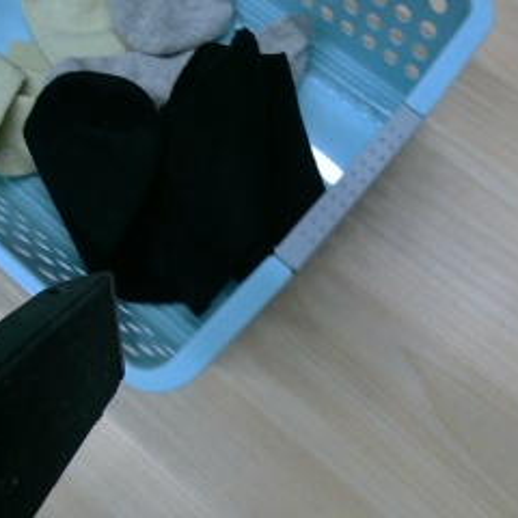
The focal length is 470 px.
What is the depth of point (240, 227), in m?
0.21
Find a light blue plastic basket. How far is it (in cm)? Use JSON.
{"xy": [393, 48], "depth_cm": 24.9}
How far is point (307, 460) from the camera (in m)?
0.23
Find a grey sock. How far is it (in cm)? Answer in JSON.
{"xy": [165, 26], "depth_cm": 26.8}
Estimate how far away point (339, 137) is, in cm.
26.8
